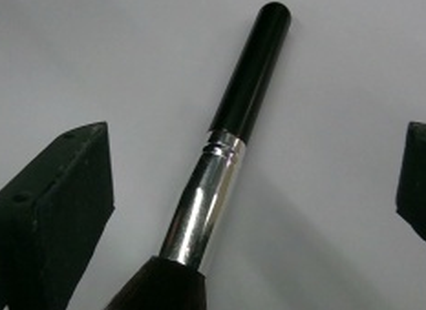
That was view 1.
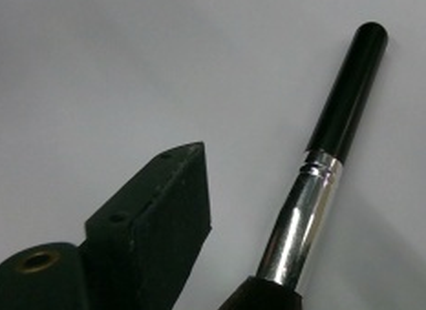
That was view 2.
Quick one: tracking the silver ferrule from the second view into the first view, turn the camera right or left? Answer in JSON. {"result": "left"}
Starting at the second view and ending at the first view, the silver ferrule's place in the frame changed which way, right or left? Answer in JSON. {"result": "left"}
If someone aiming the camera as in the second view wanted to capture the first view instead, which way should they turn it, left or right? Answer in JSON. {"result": "right"}
